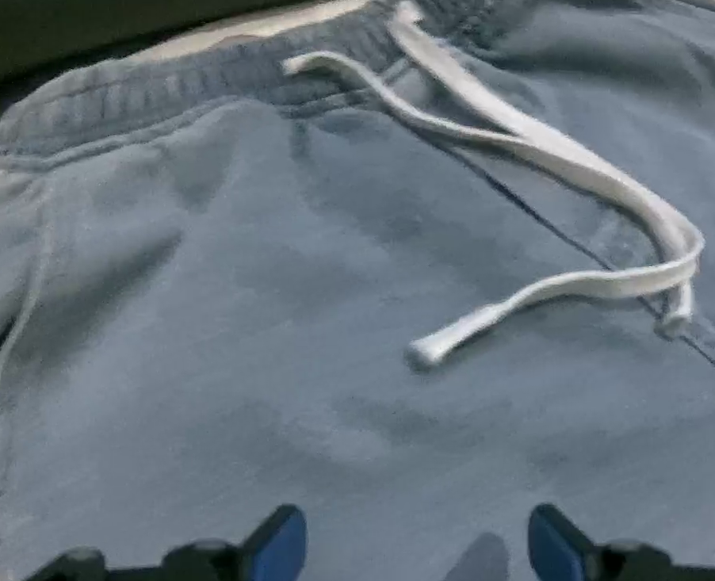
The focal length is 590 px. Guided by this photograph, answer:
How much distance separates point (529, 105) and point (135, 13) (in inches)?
7.91

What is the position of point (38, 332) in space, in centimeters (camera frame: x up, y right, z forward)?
(-1.0, -9.5, 15.6)

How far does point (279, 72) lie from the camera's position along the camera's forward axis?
230 millimetres

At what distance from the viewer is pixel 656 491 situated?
16.3 cm

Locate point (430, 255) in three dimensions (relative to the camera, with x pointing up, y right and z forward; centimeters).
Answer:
(1.2, 2.5, 20.1)

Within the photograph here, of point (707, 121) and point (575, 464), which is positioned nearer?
point (575, 464)

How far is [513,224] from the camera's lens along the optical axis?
208 millimetres

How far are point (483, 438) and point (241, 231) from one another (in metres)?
0.103

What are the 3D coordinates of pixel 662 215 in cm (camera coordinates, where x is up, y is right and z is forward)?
(3.2, 11.7, 20.6)

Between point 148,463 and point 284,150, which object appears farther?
point 284,150

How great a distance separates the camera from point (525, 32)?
26.5 cm

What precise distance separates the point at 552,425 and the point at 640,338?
0.050 meters

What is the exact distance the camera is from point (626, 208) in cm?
21.6

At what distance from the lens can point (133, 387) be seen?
162 millimetres

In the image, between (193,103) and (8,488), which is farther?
(193,103)

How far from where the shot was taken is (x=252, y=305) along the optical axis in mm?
182

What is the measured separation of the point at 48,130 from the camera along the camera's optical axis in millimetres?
191

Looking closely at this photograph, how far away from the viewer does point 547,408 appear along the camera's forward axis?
6.91 inches

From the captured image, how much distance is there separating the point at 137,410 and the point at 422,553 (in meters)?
0.091

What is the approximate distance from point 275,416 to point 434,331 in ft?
0.189

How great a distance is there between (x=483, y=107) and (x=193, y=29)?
171 millimetres
